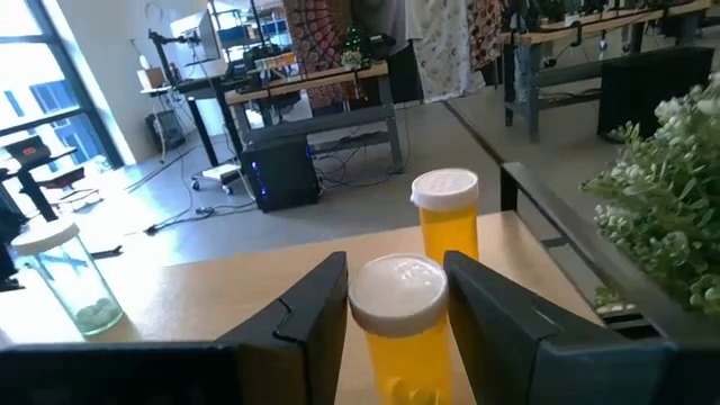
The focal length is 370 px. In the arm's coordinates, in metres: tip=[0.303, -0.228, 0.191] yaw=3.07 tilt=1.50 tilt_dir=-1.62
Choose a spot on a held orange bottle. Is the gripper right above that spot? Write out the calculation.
Held orange bottle: pixel (396, 326)
Where the gripper would land: (402, 264)
Error right in the picture ≈ -0.004 m
Error up in the picture ≈ -0.021 m
Picture right, in the arm's axes = (cos(yaw), sin(yaw)) = (cos(3.07), sin(3.07)) = (-0.997, 0.072)
Picture up, in the arm's axes = (-sin(yaw), cos(yaw)) = (-0.072, -0.997)
Move = error right × picture right + error up × picture up = -0.004 × (-0.997, 0.072) + (-0.021) × (-0.072, -0.997) = (0.005, 0.021) m
Goal = tip + move = (0.303, -0.228) + (0.005, 0.021) = (0.308, -0.207) m
Length of the move = √(0.005² + 0.021²) = 0.022 m
Lined up (within 0.02 m)? 0.022 ≥ 0.02, so no
